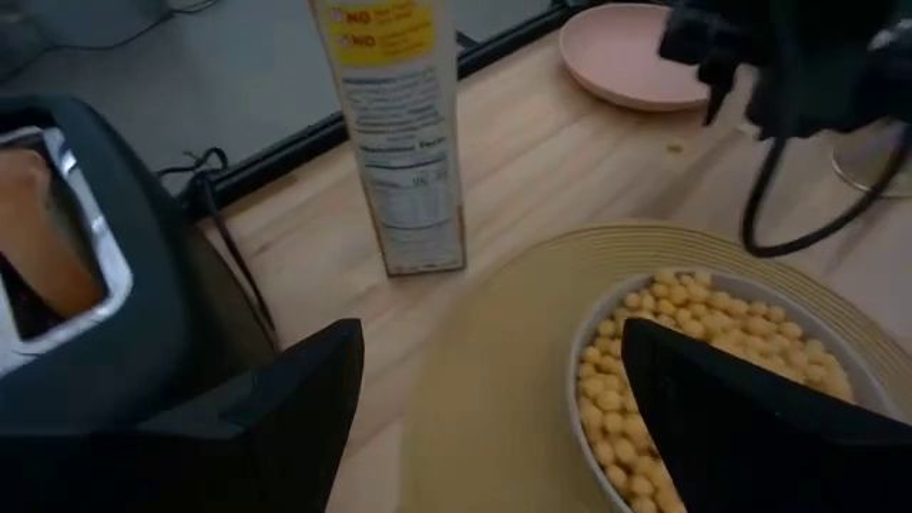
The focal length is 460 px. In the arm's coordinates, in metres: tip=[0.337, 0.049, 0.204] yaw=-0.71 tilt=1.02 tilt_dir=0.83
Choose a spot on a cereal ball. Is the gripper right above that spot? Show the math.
Cereal ball: at (603, 451)
Spot straight below the gripper: (457, 510)
Error right in the image ≈ 0.071 m
Error up in the image ≈ 0.016 m
Image right, in the arm's axes = (cos(yaw), sin(yaw)) = (cos(-0.71), sin(-0.71)) = (0.758, -0.652)
Image up, in the arm's axes = (-sin(yaw), cos(yaw)) = (0.652, 0.758)
Move = error right × image right + error up × image up = 0.071 × (0.758, -0.652) + 0.016 × (0.652, 0.758) = (0.064, -0.034) m
New position = tip + move = (0.337, 0.049) + (0.064, -0.034) = (0.401, 0.015) m
Length of the move = √(0.064² + (-0.034)²) = 0.072 m
Lined up (within 0.02 m)? 0.072 ≥ 0.02, so no
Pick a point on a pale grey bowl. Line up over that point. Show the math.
Pale grey bowl: at (743, 287)
Spot straight below the gripper: (457, 510)
Error right in the image ≈ 0.174 m
Error up in the image ≈ 0.112 m
Image right, in the arm's axes = (cos(yaw), sin(yaw)) = (cos(-0.71), sin(-0.71)) = (0.758, -0.652)
Image up, in the arm's axes = (-sin(yaw), cos(yaw)) = (0.652, 0.758)
Move = error right × image right + error up × image up = 0.174 × (0.758, -0.652) + 0.112 × (0.652, 0.758) = (0.205, -0.029) m
New position = tip + move = (0.337, 0.049) + (0.205, -0.029) = (0.542, 0.020) m
Length of the move = √(0.205² + (-0.029)²) = 0.207 m
Lined up before moving (within 0.02 m)? 0.207 ≥ 0.02, so no
